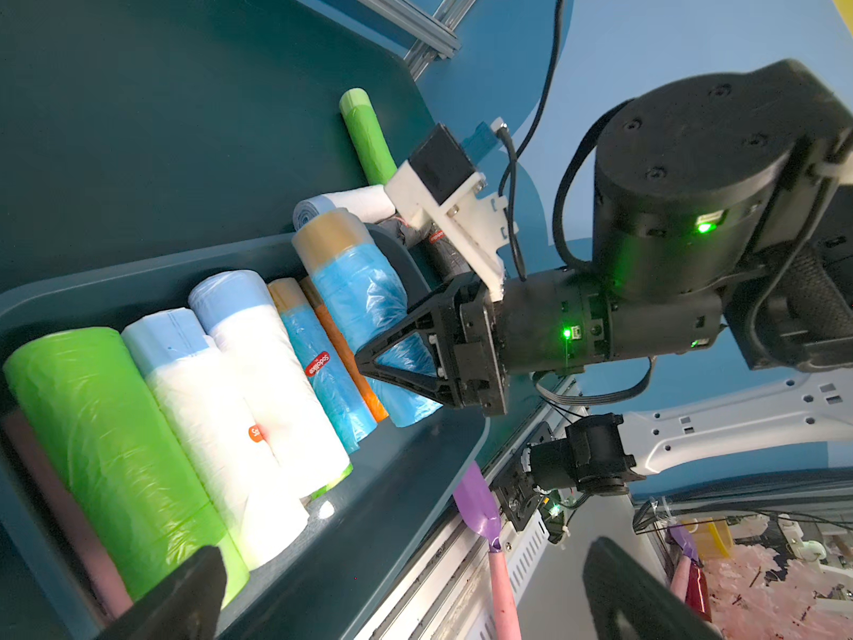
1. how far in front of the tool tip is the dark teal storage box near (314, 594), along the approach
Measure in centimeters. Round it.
9 cm.
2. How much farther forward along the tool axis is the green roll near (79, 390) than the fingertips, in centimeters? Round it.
7 cm.
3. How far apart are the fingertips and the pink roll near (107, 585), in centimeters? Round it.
17 cm.
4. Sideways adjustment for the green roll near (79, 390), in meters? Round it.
Left 0.15 m.
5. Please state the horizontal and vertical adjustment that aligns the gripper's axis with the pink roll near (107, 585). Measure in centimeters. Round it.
Left 14 cm, down 9 cm.
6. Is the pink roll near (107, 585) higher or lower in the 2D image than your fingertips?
Lower.
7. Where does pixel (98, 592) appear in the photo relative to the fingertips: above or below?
Below.
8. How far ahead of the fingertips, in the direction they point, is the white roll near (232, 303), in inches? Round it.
6 in.
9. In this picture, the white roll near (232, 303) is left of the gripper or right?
Left.
